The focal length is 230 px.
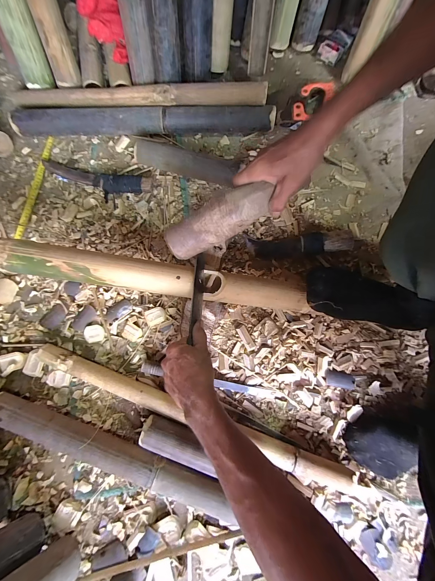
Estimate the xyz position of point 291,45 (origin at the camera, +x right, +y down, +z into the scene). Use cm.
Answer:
(20.7, -68.3, 63.8)

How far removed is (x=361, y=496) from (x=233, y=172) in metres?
0.72

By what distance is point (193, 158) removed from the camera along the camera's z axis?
532mm

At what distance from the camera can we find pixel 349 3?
0.69 meters

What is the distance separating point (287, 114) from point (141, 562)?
1.03 metres

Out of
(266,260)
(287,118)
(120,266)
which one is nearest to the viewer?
(120,266)

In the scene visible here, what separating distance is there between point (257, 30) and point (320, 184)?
38.6cm

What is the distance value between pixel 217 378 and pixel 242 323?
0.13m

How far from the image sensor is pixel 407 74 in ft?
0.88

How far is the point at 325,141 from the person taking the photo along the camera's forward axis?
29.9 centimetres

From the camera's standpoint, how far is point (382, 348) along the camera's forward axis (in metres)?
0.49

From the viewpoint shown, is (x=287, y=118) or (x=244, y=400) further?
(x=287, y=118)

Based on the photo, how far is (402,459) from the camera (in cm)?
43.2

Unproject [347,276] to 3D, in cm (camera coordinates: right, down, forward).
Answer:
(24.8, -2.7, 43.6)

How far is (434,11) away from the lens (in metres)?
0.23

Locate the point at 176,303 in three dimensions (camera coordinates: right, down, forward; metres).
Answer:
(-0.095, 0.030, 0.526)

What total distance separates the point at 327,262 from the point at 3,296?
2.473ft

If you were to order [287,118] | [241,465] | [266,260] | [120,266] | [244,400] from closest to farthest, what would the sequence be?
[241,465], [120,266], [244,400], [266,260], [287,118]

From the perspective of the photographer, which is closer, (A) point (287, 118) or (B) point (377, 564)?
(B) point (377, 564)

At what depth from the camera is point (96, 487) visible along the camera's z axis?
455 millimetres

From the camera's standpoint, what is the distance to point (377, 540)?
0.43 m

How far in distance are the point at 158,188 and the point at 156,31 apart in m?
0.32

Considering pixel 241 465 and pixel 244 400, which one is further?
pixel 244 400
